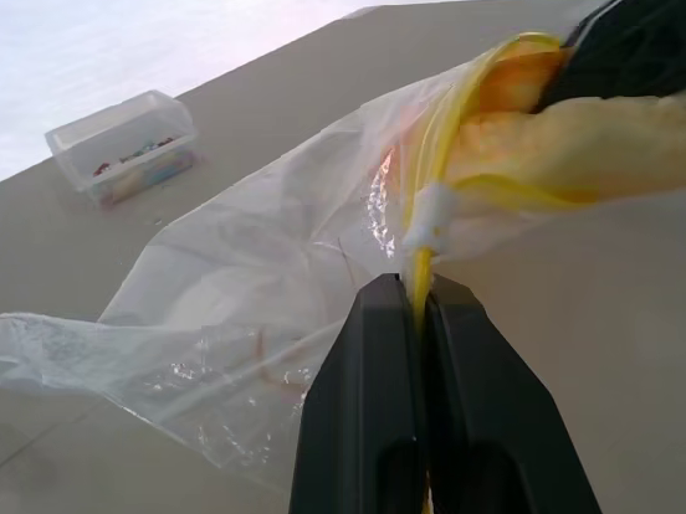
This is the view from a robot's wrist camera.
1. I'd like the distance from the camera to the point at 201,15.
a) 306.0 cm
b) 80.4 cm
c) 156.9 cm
b)
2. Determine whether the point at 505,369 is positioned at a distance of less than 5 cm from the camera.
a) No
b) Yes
a)
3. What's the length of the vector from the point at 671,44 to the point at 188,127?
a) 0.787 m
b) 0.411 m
b)
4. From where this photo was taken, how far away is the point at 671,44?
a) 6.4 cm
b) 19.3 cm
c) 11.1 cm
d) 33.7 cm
c)
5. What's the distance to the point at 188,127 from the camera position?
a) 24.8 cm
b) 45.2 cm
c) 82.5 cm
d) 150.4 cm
b)
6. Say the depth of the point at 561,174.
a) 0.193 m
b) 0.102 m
b)
